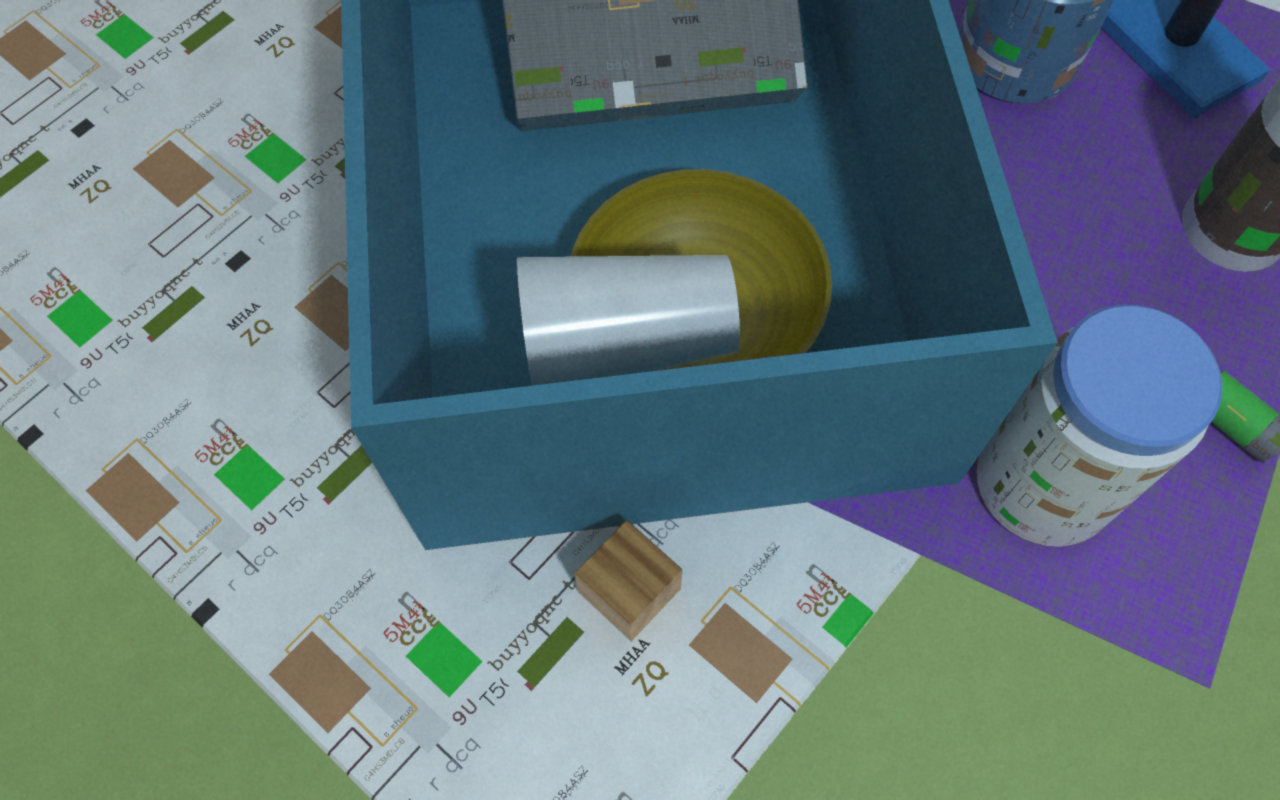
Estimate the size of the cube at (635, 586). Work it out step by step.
Physical size ~ 4.5 cm
Opposite edges: (597, 549), (660, 609)
Size in the image = sqrt((660 - 597)**2 + (609 - 549)**2) = 87 px
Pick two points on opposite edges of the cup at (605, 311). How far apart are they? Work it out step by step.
Physical size ~ 10.8 cm
Opposite edges: (522, 321), (736, 298)
Size in the image = sqrt((736 - 522)**2 + (321 - 298)**2) = 215 px
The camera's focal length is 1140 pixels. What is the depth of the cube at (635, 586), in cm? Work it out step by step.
Distance from the camera = focal length * physical size / size in the image = 1140 * 4.5 / 87 = 59.0 cm
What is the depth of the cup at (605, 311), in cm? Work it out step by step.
Distance from the camera = focal length * physical size / size in the image = 1140 * 10.8 / 215 = 57.3 cm
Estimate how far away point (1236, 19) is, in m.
0.778
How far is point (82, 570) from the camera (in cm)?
149.6
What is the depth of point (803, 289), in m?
0.663
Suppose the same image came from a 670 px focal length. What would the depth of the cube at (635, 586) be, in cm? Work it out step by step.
Distance from the camera = focal length * physical size / size in the image = 670 * 4.5 / 87 = 34.7 cm
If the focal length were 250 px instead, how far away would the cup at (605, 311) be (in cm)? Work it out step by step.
Distance from the camera = focal length * physical size / size in the image = 250 * 10.8 / 215 = 12.6 cm
